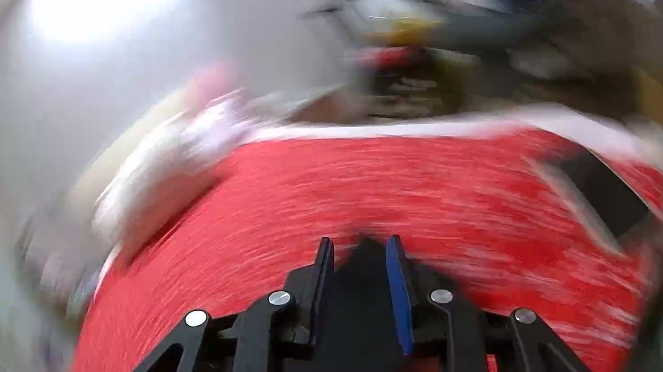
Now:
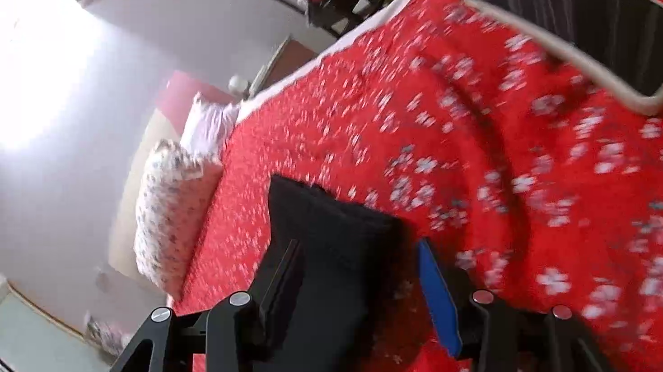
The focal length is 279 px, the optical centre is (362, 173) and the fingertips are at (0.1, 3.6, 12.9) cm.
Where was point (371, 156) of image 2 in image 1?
[429, 235]
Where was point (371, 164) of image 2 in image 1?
[427, 241]
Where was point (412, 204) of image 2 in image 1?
[457, 273]
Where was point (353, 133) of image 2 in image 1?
[410, 212]
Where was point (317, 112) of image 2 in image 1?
[363, 176]
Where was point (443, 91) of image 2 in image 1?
[505, 214]
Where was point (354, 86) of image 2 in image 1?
[419, 176]
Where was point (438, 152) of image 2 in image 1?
[487, 247]
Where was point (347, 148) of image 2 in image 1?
[400, 221]
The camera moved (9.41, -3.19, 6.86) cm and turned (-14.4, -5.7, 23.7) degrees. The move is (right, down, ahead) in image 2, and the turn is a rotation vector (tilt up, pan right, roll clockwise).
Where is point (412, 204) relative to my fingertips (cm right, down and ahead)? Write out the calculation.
Same point in image 1: (457, 273)
Lens distortion: too large to triangulate
Depth by eye ≈ 14.3 cm
Right of the camera = (x − centre x) × depth ÷ focal length = (412 − 362) × 14.3 ÷ 279 = 2.6 cm
Down from the camera = (y − centre y) × depth ÷ focal length = (204 − 173) × 14.3 ÷ 279 = 1.6 cm
Offset = (right, down, depth) − fingertips = (2.6, 1.6, 14.3) − (0.1, 3.6, 12.9) = (2.5, -2.0, 1.4) cm
Is that point where the fingertips would close? no
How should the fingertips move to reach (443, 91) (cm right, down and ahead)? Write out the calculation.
Same point in image 1: (505, 214)
Lens distortion: too large to triangulate
Depth by eye ≈ 14.9 cm
Right of the camera ≈ 4.6 cm
Down from the camera ≈ -4.7 cm
Offset = (right, down, depth) − fingertips = (4.6, -4.7, 14.9) − (0.1, 3.6, 12.9) = (4.5, -8.3, 2.0) cm
Is that point where the fingertips would close? no
